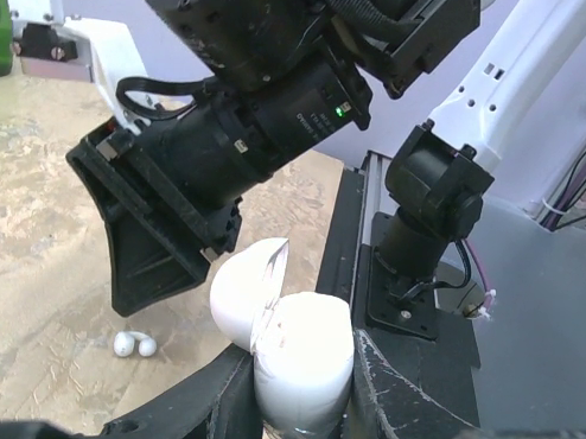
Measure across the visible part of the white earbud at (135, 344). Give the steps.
True size ≈ 2.7 cm
Endpoints: (114, 344), (155, 344)
Size in the image = 155 − 114 = 41 px
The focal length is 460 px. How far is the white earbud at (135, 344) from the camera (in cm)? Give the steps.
Distance from the camera = focal length × true size ÷ size in the image = 460 × 2.7 ÷ 41 = 30.3 cm
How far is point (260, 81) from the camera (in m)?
0.216
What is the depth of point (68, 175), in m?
0.451
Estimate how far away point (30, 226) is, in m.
0.381
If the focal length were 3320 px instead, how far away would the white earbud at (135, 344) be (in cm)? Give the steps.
Distance from the camera = focal length × true size ÷ size in the image = 3320 × 2.7 ÷ 41 = 218.6 cm
